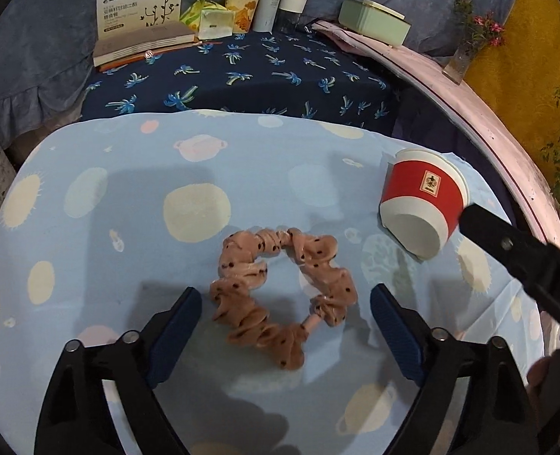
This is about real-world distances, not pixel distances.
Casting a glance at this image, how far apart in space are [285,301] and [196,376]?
0.06 metres

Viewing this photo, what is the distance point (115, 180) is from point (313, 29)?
2.466 feet

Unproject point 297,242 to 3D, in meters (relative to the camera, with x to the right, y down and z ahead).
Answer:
(0.010, 0.008, 0.128)

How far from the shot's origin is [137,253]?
12.3cm

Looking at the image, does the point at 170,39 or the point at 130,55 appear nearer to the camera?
the point at 130,55

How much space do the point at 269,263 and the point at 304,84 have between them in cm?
34.1

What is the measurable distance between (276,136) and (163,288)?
15.0cm

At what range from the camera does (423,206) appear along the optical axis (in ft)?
0.46

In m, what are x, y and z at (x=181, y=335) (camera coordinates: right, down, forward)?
(-0.042, 0.046, 0.086)

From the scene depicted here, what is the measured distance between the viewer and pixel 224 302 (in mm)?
102

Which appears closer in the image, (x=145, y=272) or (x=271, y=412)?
(x=271, y=412)

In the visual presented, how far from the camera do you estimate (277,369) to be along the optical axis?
0.343 feet

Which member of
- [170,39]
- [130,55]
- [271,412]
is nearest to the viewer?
[271,412]

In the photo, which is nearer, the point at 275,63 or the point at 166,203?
the point at 166,203

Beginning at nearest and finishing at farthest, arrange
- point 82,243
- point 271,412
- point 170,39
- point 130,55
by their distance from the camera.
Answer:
point 271,412
point 82,243
point 130,55
point 170,39

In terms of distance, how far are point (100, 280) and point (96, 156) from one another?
0.12 m

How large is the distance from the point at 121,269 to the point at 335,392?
141 mm

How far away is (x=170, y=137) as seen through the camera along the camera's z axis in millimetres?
176

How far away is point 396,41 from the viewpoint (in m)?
0.49

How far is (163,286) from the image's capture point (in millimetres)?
117

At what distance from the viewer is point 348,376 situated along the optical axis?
0.11 meters

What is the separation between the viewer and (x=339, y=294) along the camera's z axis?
0.386 feet

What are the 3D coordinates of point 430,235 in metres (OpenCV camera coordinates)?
(0.102, 0.006, 0.136)
